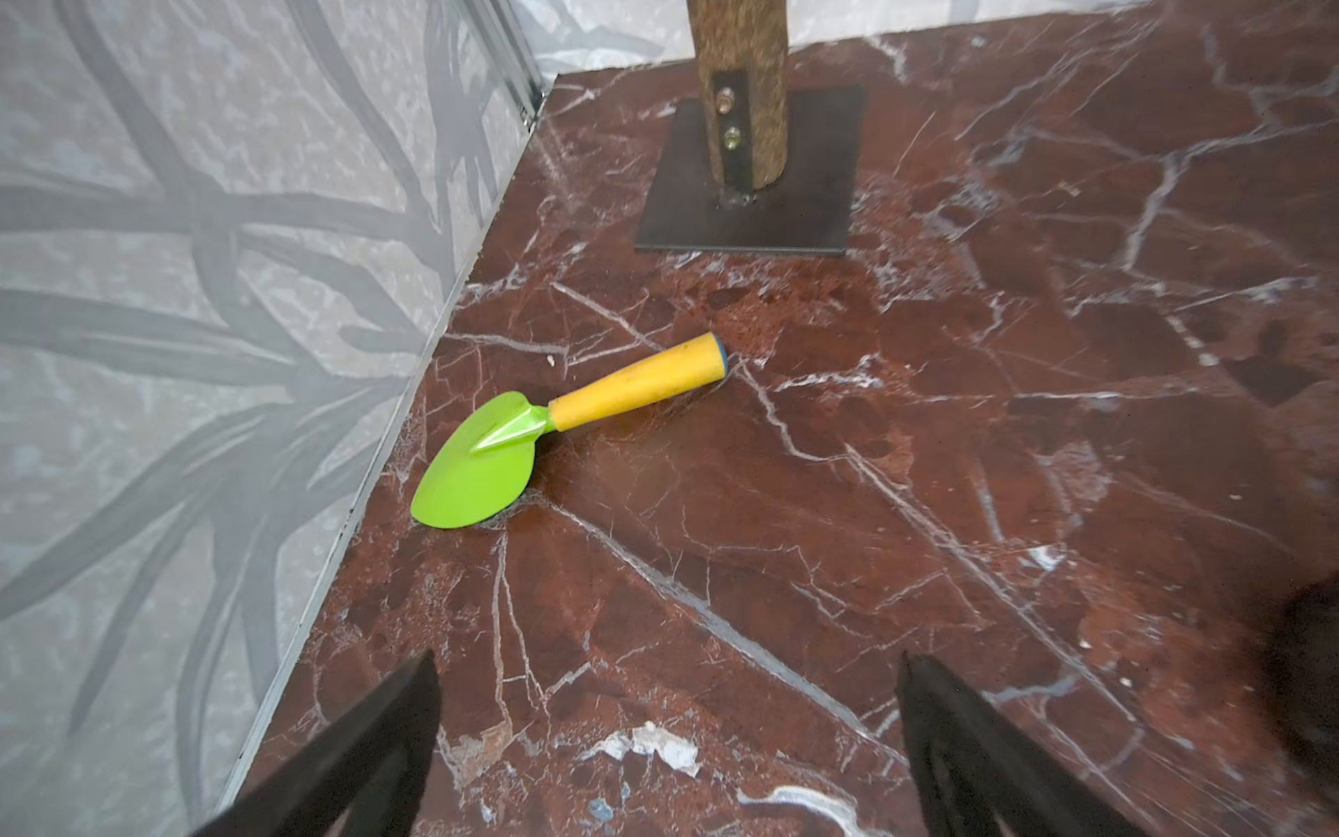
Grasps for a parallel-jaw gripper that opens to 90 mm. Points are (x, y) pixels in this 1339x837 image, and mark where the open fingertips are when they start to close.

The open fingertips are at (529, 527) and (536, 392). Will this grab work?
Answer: Yes

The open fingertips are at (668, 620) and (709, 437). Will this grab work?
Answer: No

